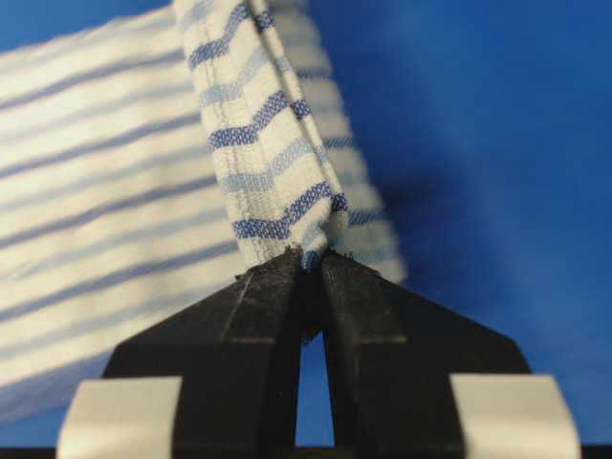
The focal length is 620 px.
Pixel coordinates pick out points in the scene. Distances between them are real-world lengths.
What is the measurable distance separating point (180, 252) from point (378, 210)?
2.84 inches

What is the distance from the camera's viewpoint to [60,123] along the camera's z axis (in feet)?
0.756

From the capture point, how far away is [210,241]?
8.62 inches

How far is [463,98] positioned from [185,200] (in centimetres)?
11.1

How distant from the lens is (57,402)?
0.690 ft

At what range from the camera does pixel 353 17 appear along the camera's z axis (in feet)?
0.793

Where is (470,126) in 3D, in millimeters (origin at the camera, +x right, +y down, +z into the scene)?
(63, -42, 232)

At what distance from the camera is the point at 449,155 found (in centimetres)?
22.9

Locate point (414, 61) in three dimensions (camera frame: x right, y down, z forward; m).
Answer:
(0.043, -0.068, 0.237)

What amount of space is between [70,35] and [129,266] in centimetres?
9.5

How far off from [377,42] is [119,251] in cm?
12.5

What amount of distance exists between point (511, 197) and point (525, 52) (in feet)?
0.194

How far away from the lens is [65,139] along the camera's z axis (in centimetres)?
22.9

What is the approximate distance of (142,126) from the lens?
23.0 centimetres

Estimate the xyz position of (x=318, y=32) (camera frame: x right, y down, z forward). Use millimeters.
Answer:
(6, -80, 240)

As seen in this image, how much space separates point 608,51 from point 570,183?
0.185ft

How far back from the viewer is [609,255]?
0.220 metres

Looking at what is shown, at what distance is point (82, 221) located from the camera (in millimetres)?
222
